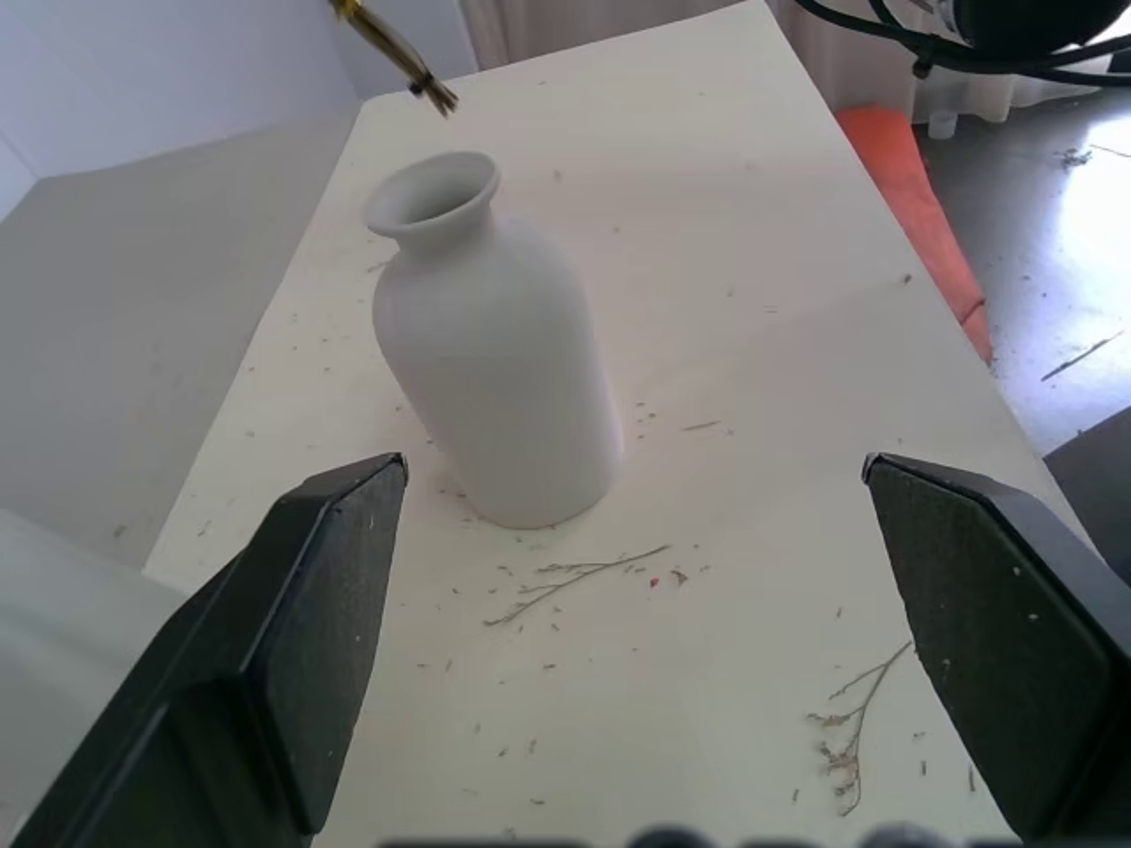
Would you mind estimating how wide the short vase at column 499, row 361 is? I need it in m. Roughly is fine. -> 0.07 m
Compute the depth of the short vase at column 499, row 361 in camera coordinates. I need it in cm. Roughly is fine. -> 23 cm
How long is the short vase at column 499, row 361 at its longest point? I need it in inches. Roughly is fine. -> 6 in
